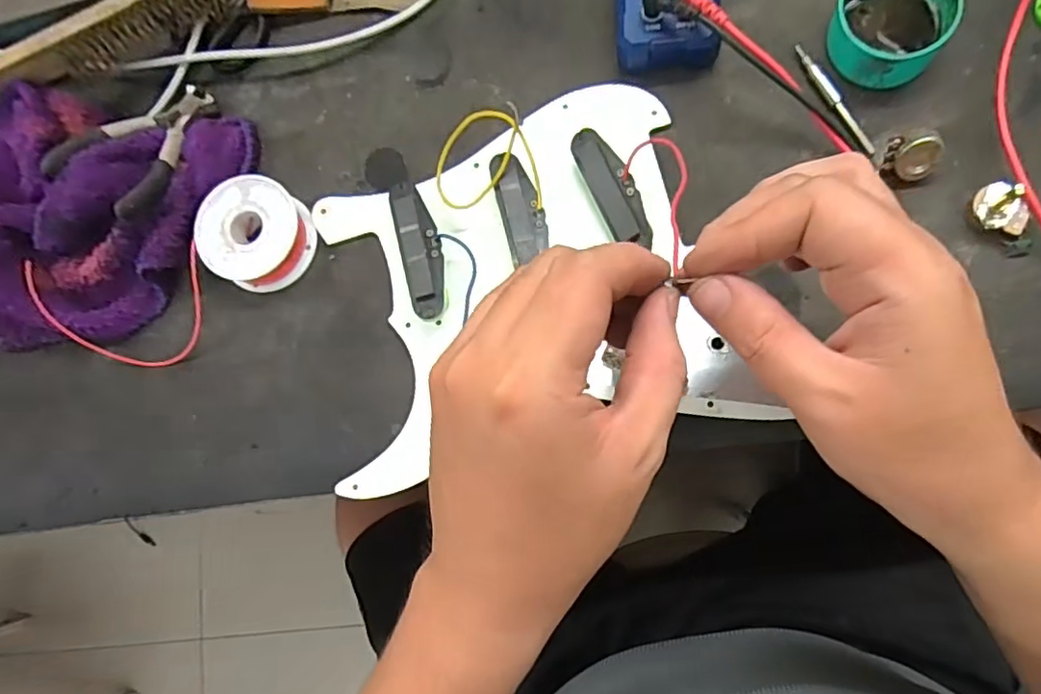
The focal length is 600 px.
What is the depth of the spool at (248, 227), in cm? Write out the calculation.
Opposite edges: (192, 237), (318, 237)
Actual size ≈ 7.4 cm
Apparent size = 318 − 192 = 126 px
Distance = focal length × actual size ÷ apparent size = 600 × 7.4 ÷ 126 = 35.2 cm
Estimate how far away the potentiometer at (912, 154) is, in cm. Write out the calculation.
Opposite edges: (873, 158), (941, 157)
Actual size ≈ 3.6 cm
Apparent size = √((941 − 873)² + (158 − 157)²) = 68 px
Distance = focal length × actual size ÷ apparent size = 600 × 3.6 ÷ 68 = 31.8 cm
